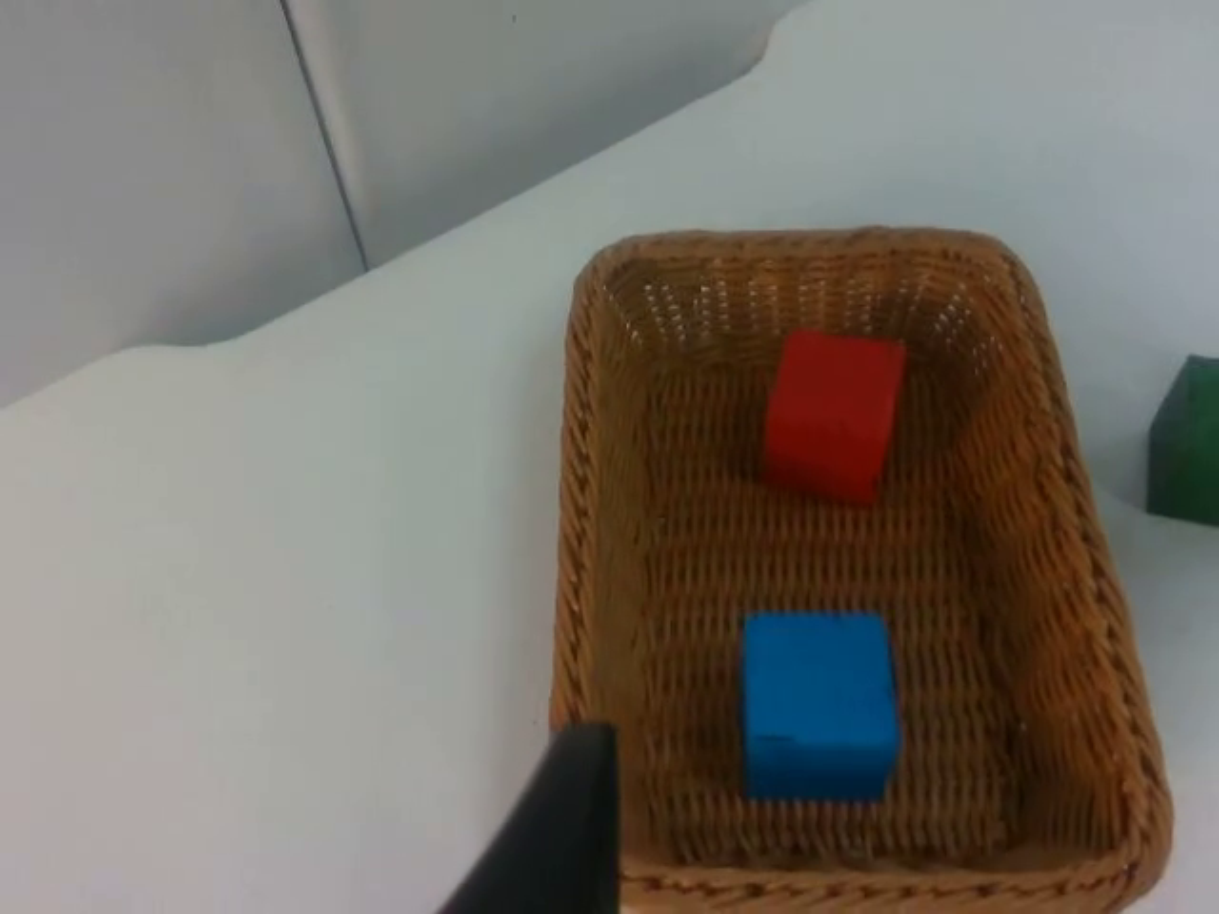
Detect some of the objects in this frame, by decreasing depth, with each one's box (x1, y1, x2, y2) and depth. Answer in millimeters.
- red cube: [764, 329, 905, 505]; 460 mm
- brown wicker basket: [550, 228, 1171, 912]; 419 mm
- blue cube: [743, 613, 901, 802]; 384 mm

